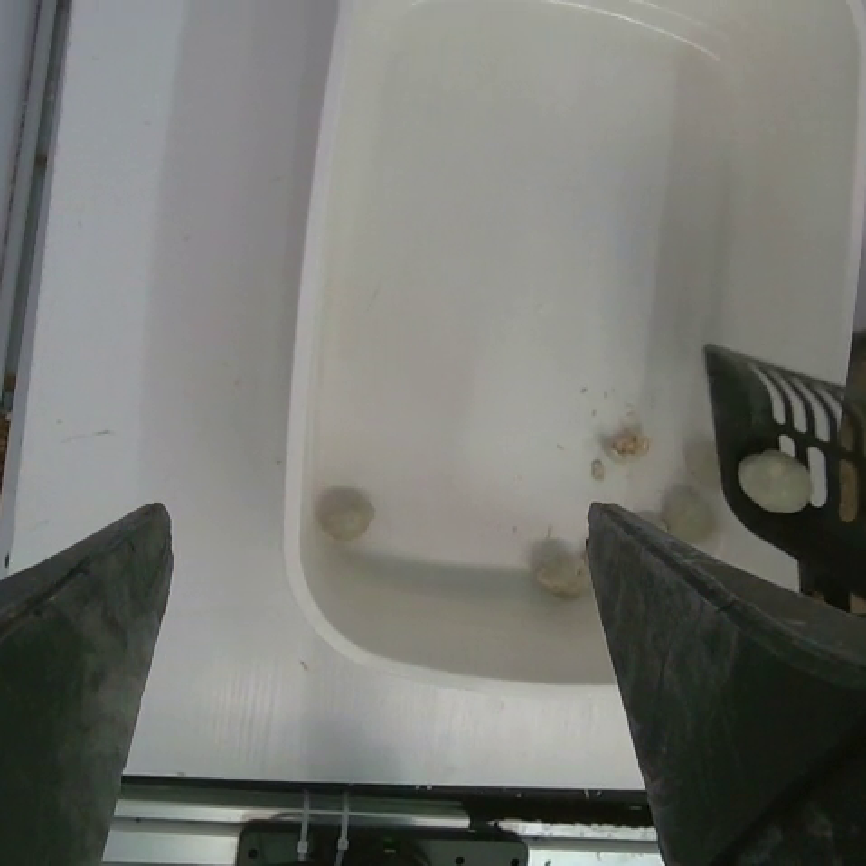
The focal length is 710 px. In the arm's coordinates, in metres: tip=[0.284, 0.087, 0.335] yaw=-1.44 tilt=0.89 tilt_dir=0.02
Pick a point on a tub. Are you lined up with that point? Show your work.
Tub: pixel (404, 270)
Where the gripper would land if lowered straight down: (320, 465)
Gap right in the image ≈ 0.056 m
Gap up in the image ≈ 0.130 m
Image right, in the arm's axes = (cos(yaw), sin(yaw)) = (cos(-1.44), sin(-1.44)) = (0.130, -0.991)
Image up, in the arm's axes = (-sin(yaw), cos(yaw)) = (0.991, 0.130)
Move = gap right · image right + gap up · image up = 0.056 · (0.130, -0.991) + 0.130 · (0.991, 0.130) = (0.136, -0.039) m
New position = tip + move = (0.284, 0.087) + (0.136, -0.039) = (0.420, 0.048) m
Length of the move = √(0.136² + (-0.039)²) = 0.141 m
Lined up (within 0.02 m)? 0.141 ≥ 0.02, so no
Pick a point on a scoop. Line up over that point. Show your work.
Scoop: pixel (827, 463)
Where the gripper would land if lowered straight down: (320, 465)
Gap right in the image ≈ 0.207 m
Gap up in the image ≈ 0.005 m
Image right, in the arm's axes = (cos(yaw), sin(yaw)) = (cos(-1.44), sin(-1.44)) = (0.130, -0.991)
Image up, in the arm's axes = (-sin(yaw), cos(yaw)) = (0.991, 0.130)
Move = gap right · image right + gap up · image up = 0.207 · (0.130, -0.991) + 0.005 · (0.991, 0.130) = (0.032, -0.204) m
New position = tip + move = (0.284, 0.087) + (0.032, -0.204) = (0.316, -0.117) m
Length of the move = √(0.032² + (-0.204)²) = 0.206 m
Lined up to begin with (within 0.02 m)? 0.206 ≥ 0.02, so no
